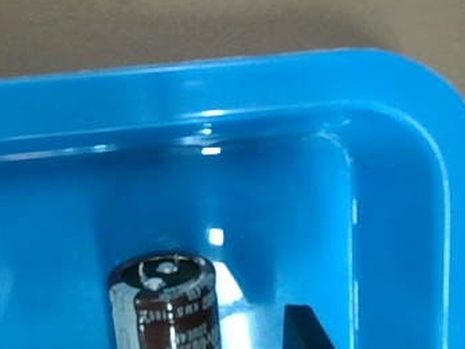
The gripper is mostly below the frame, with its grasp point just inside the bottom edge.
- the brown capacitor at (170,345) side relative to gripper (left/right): right
